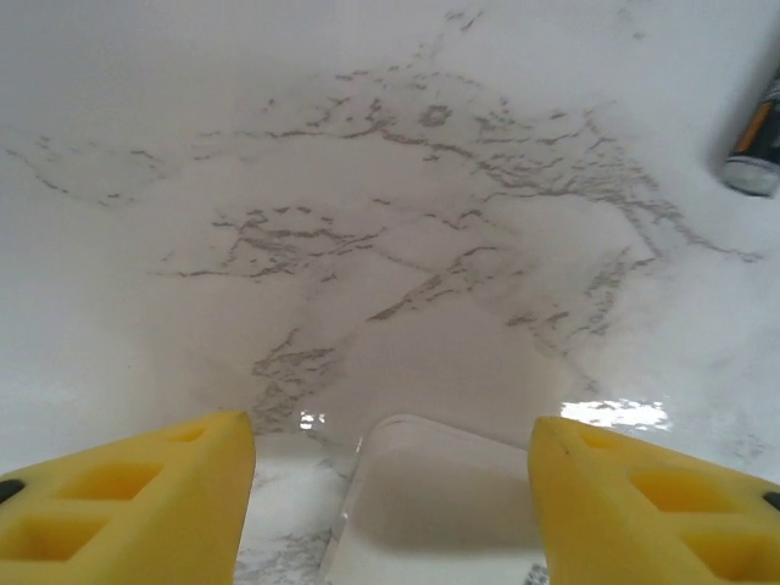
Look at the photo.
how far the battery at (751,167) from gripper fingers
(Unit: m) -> approximately 0.083 m
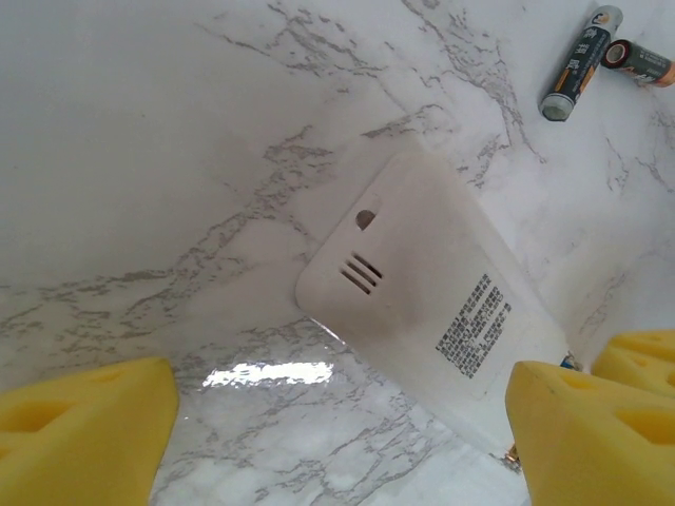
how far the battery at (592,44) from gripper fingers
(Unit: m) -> approximately 0.137 m
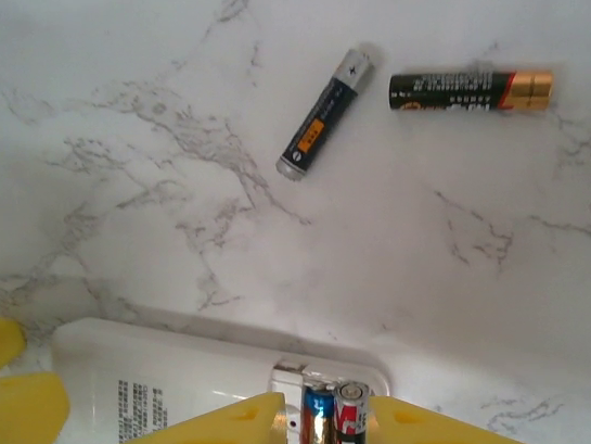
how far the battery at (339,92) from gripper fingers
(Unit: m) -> approximately 0.090 m
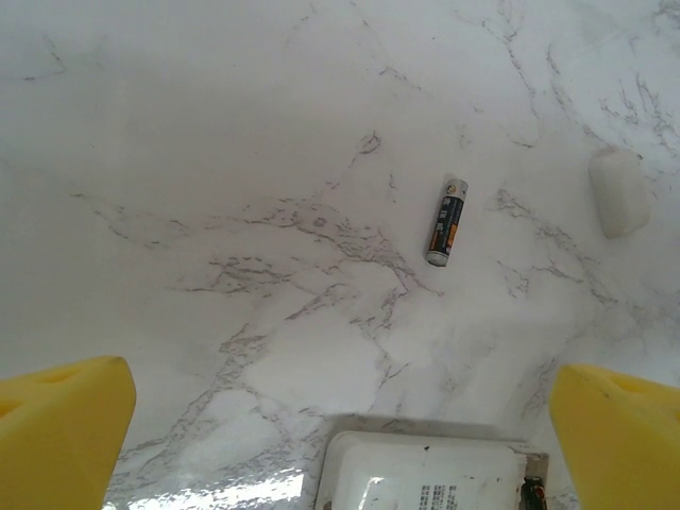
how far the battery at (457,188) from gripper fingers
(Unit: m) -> approximately 0.132 m
